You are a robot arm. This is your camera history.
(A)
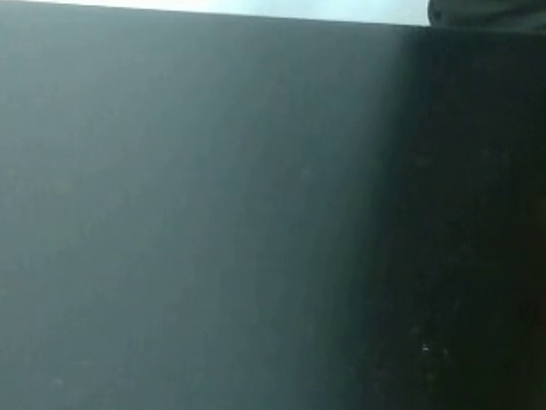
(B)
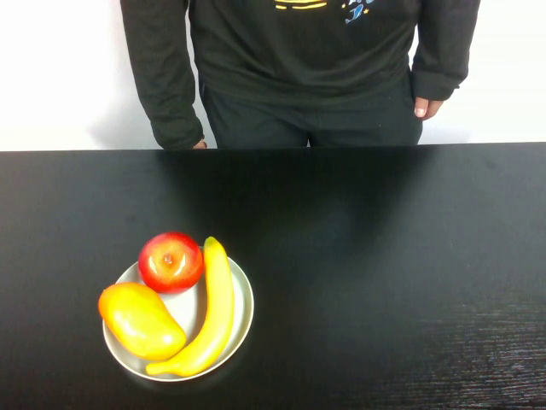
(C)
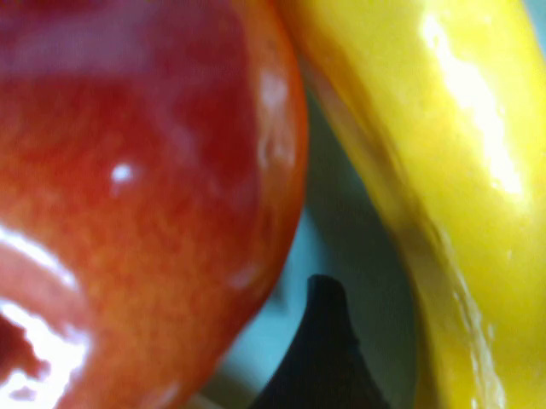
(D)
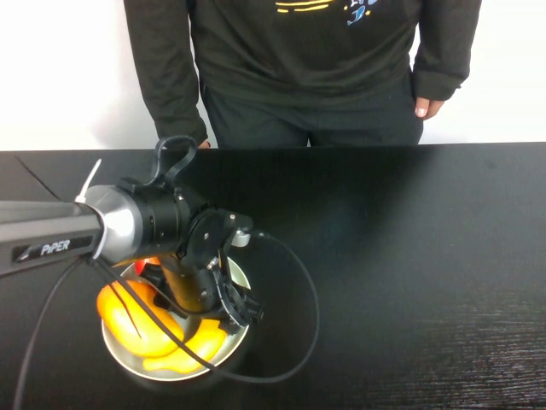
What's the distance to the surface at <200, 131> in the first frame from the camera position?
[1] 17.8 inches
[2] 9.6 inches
1
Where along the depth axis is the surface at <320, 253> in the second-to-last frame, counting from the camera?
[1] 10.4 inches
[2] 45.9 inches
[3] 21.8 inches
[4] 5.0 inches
4
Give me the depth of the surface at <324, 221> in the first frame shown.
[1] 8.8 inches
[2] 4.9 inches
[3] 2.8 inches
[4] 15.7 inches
4
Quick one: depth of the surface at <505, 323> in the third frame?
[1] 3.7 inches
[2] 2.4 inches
1
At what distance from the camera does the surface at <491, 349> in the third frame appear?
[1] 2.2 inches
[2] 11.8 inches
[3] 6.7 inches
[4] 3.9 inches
4
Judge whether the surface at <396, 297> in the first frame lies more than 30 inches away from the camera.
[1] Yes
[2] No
2
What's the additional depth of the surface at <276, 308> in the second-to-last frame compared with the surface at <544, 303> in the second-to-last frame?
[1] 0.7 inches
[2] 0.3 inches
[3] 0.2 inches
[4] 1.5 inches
4
